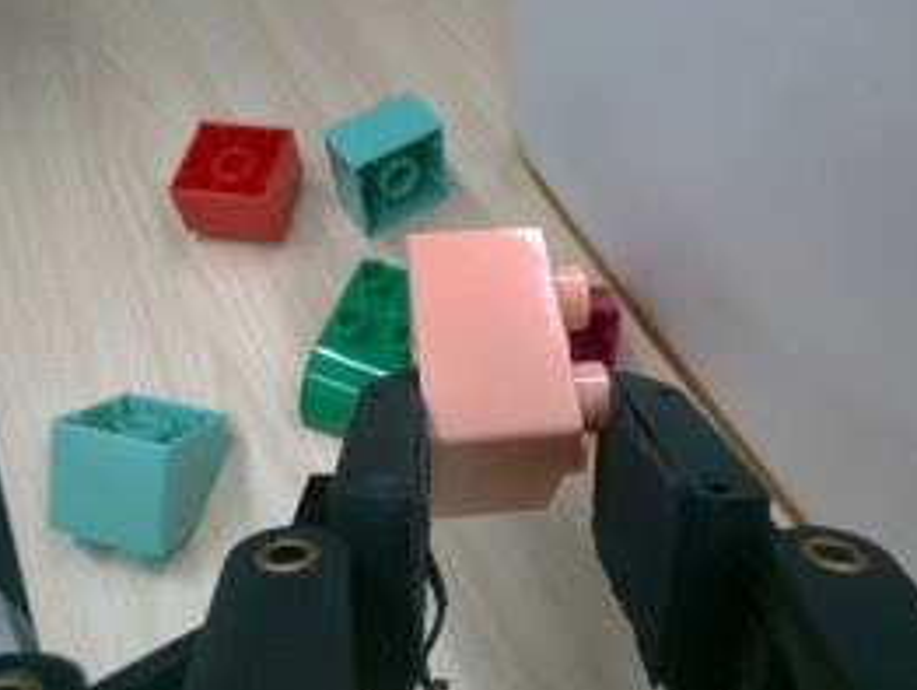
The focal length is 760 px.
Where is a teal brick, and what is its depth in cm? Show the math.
Position in the image: (390, 166)
Endpoints: (366, 113), (415, 210)
Span in the image = sqrt((415 - 366)^2 + (210 - 113)^2) = 109 px
Actual span ≈ 3.4 cm
Distance from the camera = focal length * actual span / span in the image = 760 * 3.4 / 109 = 23.7 cm
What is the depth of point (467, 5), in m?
0.30
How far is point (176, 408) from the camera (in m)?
0.21
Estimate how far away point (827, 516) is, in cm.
17.3
